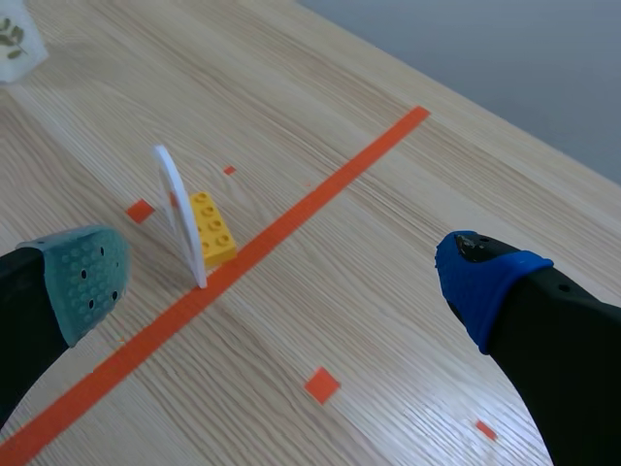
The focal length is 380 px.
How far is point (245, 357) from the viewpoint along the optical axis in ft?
0.91

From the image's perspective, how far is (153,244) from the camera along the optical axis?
318mm

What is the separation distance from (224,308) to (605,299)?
33.5cm

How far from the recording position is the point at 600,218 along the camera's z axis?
390 millimetres

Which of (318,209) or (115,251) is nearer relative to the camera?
(115,251)

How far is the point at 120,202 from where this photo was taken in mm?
337

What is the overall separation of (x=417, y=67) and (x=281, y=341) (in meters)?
0.85

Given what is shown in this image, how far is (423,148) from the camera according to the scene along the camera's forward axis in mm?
419

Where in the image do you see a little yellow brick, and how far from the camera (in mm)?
(212, 227), 314 mm

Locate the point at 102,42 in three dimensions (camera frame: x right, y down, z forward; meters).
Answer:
(-0.262, -0.232, 0.459)

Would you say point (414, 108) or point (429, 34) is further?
point (429, 34)

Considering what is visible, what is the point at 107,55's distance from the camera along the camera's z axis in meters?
0.45

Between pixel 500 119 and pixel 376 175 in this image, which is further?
pixel 500 119

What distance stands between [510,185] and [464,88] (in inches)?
26.65

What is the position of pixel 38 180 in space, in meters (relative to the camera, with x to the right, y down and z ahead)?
(-0.253, -0.047, 0.340)

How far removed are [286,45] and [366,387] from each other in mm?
429

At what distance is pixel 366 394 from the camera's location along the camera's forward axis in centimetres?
27.2

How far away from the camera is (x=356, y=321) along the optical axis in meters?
0.30
